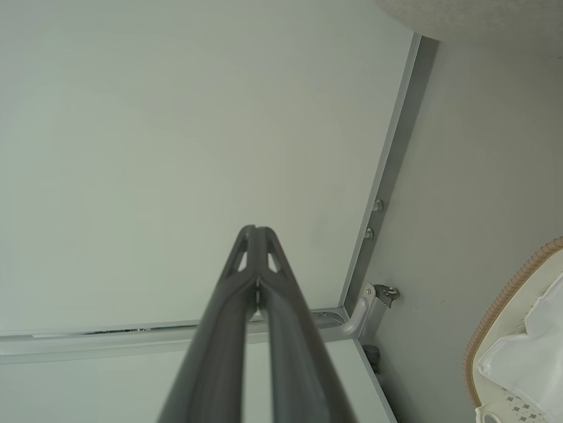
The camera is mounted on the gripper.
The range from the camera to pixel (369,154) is 0.716 m.
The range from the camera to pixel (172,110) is 0.574 m.
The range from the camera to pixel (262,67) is 0.571 m.
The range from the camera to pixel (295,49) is 0.567 m.
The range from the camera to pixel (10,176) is 0.552 m.
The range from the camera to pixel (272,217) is 0.755 m.
